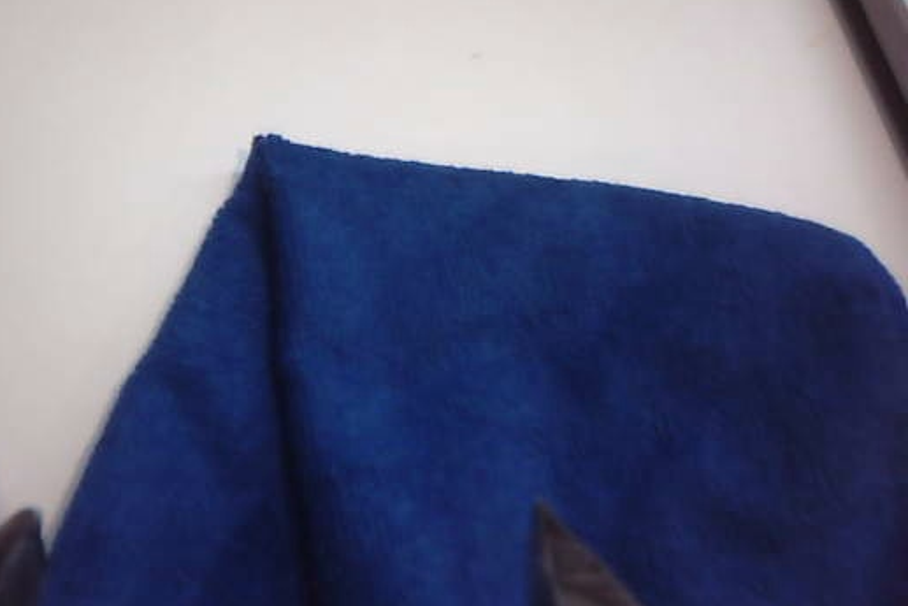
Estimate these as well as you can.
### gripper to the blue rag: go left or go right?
right

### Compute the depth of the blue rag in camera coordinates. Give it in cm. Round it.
19cm

